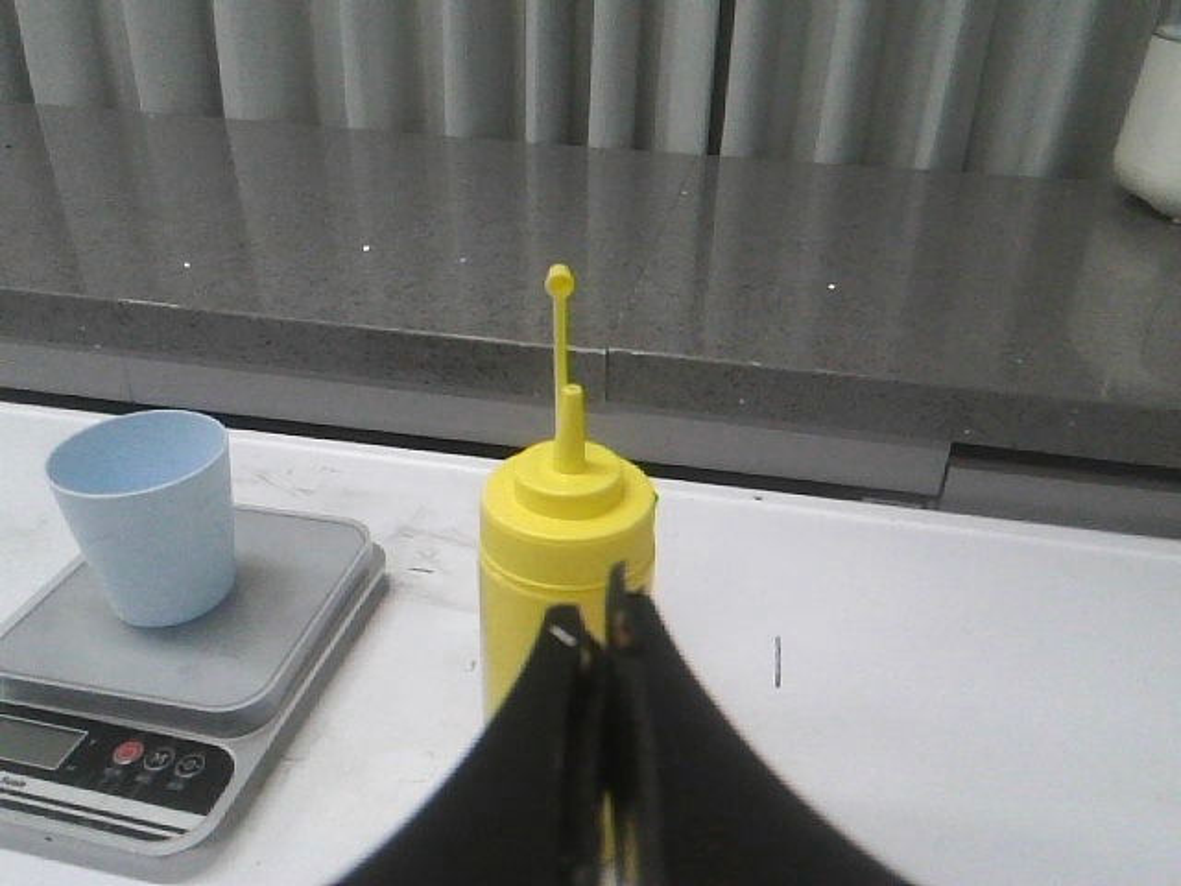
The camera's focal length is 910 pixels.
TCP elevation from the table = 25 cm
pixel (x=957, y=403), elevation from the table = 8 cm
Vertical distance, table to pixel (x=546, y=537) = 16 cm
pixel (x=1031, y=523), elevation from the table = 0 cm
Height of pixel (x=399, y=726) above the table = 0 cm
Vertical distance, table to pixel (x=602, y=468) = 17 cm
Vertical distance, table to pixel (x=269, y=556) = 4 cm
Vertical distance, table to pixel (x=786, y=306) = 9 cm
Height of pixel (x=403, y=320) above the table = 9 cm
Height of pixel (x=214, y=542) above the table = 8 cm
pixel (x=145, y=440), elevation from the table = 11 cm
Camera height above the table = 33 cm
